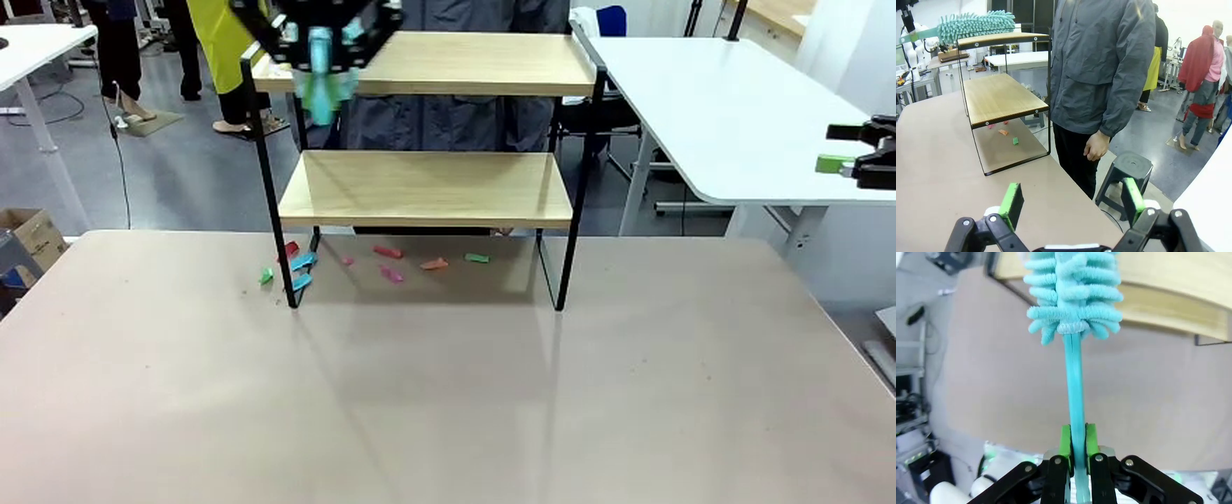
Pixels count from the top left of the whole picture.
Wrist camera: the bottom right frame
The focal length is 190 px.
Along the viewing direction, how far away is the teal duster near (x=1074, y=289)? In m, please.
It's about 0.110 m away.

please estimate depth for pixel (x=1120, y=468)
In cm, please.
Its depth is about 9.7 cm.

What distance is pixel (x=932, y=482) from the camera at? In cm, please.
I'd say 137.9 cm.

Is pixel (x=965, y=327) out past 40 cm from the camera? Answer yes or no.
yes

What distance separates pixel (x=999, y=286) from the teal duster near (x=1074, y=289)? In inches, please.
~20.6 in

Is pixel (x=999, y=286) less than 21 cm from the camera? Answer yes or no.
no

